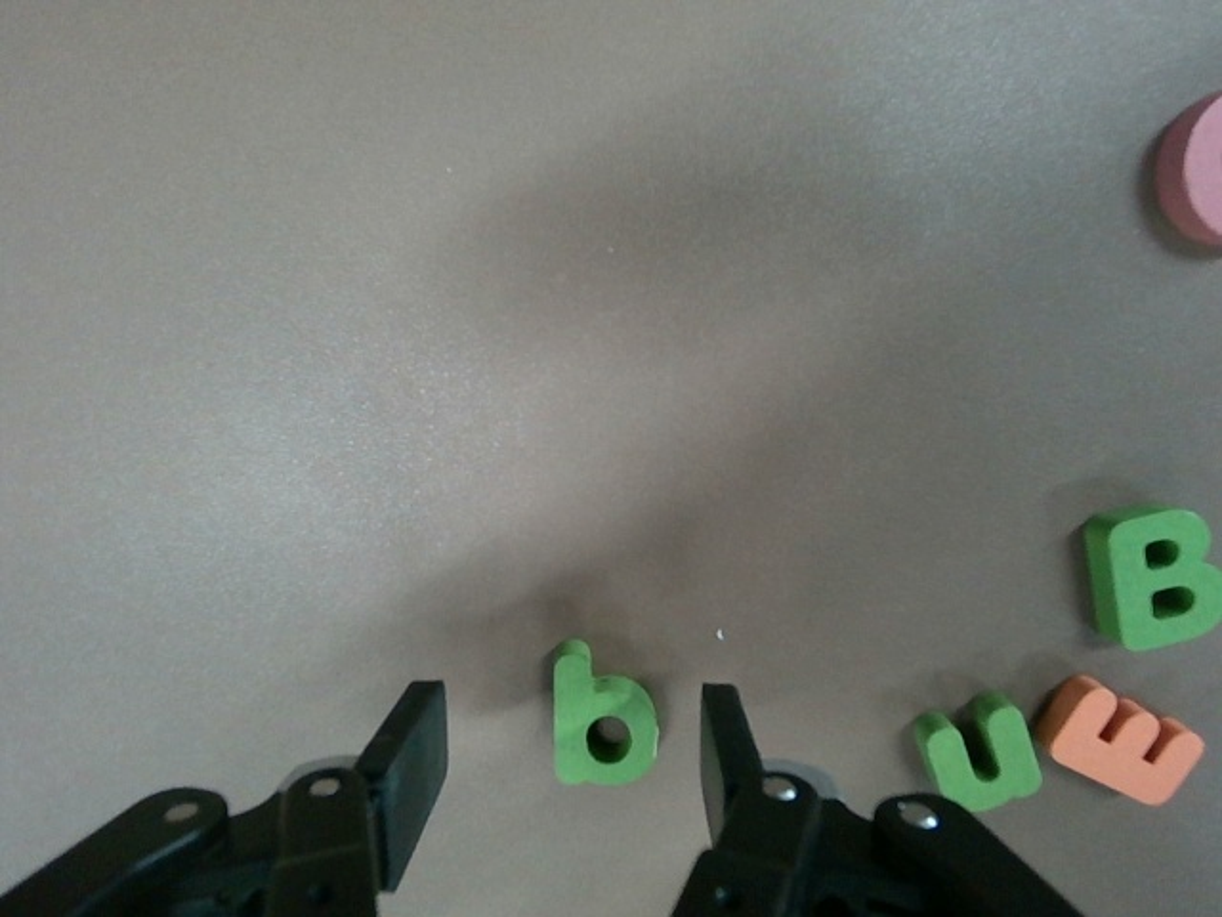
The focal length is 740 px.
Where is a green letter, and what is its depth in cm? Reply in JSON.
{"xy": [592, 755], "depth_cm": 17.1}
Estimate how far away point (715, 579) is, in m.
0.17
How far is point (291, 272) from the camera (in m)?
0.16
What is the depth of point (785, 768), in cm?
17.9
